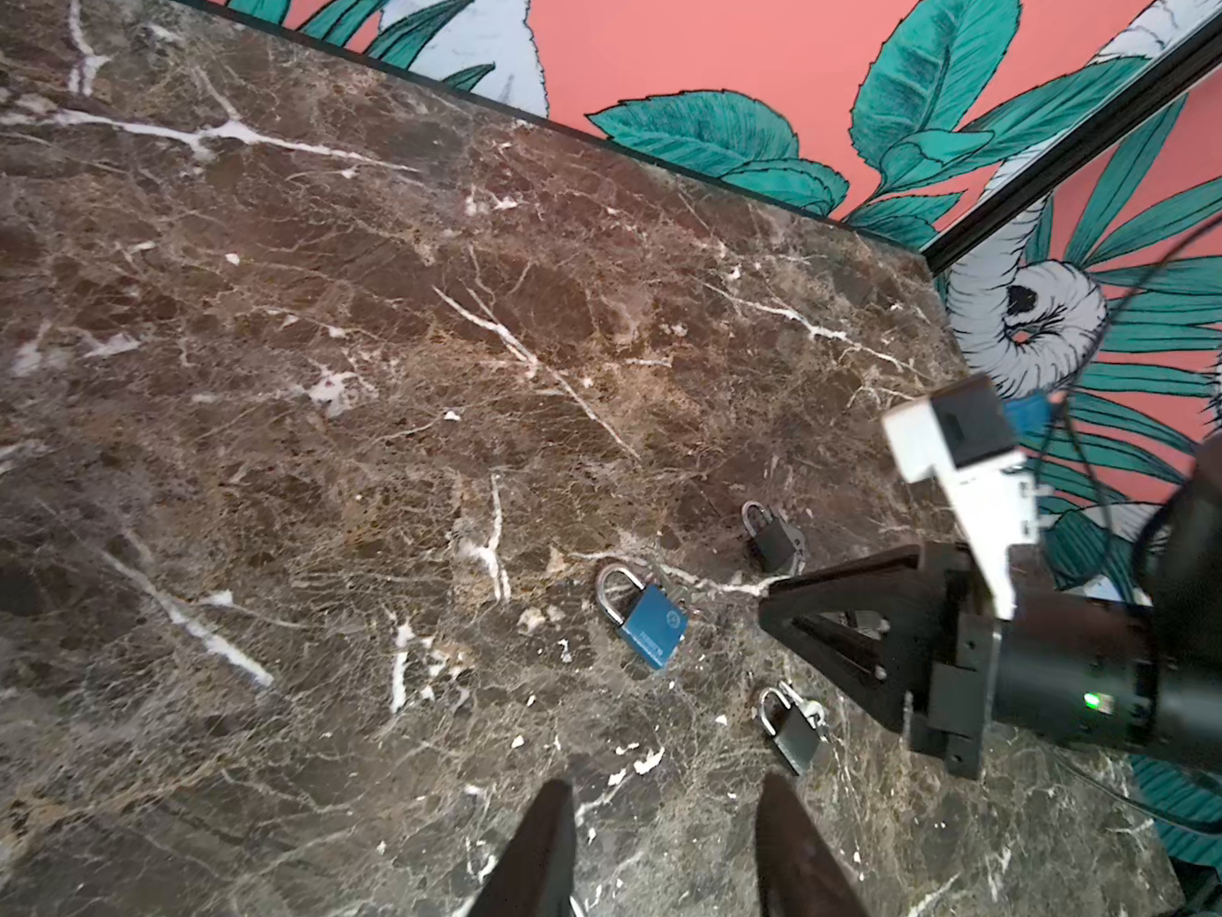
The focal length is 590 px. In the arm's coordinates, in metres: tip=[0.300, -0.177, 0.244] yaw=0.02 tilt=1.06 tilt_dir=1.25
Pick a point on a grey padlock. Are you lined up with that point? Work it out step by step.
Grey padlock: pixel (800, 727)
Where the gripper would land if lowered straight down: (386, 818)
Gap right in the picture ≈ 0.246 m
Gap up in the picture ≈ 0.047 m
Picture right, in the arm's axes = (cos(yaw), sin(yaw)) = (cos(0.02), sin(0.02)) = (1.000, 0.020)
Picture up, in the arm's axes = (-sin(yaw), cos(yaw)) = (-0.020, 1.000)
Move = gap right · picture right + gap up · picture up = 0.246 · (1.000, 0.020) + 0.047 · (-0.020, 1.000) = (0.245, 0.052) m
Goal = tip + move = (0.300, -0.177) + (0.245, 0.052) = (0.545, -0.125) m
Distance to move = √(0.245² + 0.052²) = 0.250 m
Lined up (within 0.02 m)? 0.250 ≥ 0.02, so no
